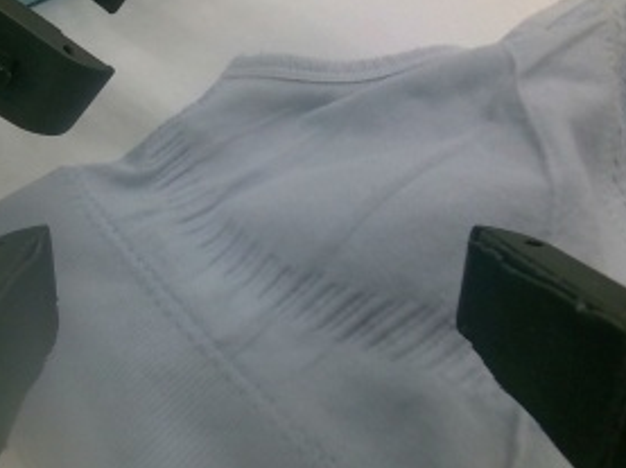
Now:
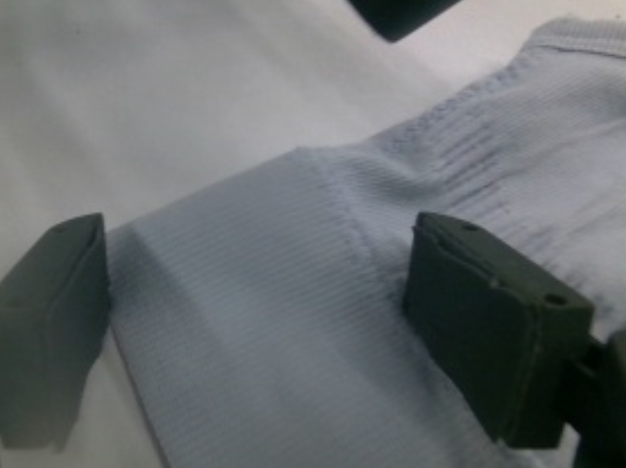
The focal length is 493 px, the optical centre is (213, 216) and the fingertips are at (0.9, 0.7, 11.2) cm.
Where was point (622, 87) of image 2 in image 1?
[263, 95]
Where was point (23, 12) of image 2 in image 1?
out of view
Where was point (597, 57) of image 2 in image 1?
[251, 79]
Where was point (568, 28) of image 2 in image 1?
[237, 63]
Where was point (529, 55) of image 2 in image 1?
[217, 83]
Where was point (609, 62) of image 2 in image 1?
[259, 79]
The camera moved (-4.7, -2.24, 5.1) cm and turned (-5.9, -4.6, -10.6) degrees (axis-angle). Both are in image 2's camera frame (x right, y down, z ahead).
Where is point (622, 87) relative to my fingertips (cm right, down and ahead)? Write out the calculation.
Same point in image 1: (263, 95)
Lens distortion: small
Corrected for the turn = (263, 95) rotated by (5.9, 4.6, 10.6) degrees = (333, 53)
Disparity in x = 333 - 622 = -289 px
Pixels from centre = 333 - 213 = 120 px
Depth = (focal length * move right - pixels from centre * move ahead) / disparity = (493 * (-4.7) - 120 * 5.1) / (-289) = (-2317.1 - 612) / (-289) = -2929.1 / (-289) = 10.1 cm
Right of the camera = (x - centre x) * depth / focal length = (622 - 213) * 10.1 / 493 = 8.4 cm
Down from the camera = (y - centre y) * depth / focal length = (87 - 216) * 10.1 / 493 = -2.6 cm
Offset = (right, down, depth) - fingertips = (8.4, -2.6, 10.1) - (0.9, 0.7, 11.2) = (7.5, -3.3, -1.1) cm
If I closed now, would that point be between the fingertips? no
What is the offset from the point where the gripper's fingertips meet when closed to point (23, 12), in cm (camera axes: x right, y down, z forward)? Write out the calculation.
Same point in image 1: out of view, so can't triangulate
Depth by eye ~ 16.1 cm
Right of the camera = (x - centre x) * depth / focal length = (23 - 213) * 16.1 / 493 = -6.2 cm
Down from the camera = (y - centre y) * depth / focal length = (12 - 216) * 16.1 / 493 = -6.7 cm
Offset = (right, down, depth) - fingertips = (-6.2, -6.7, 16.1) - (0.9, 0.7, 11.2) = (-7.1, -7.4, 4.9) cm
If I closed now, would that point be between the fingertips? no
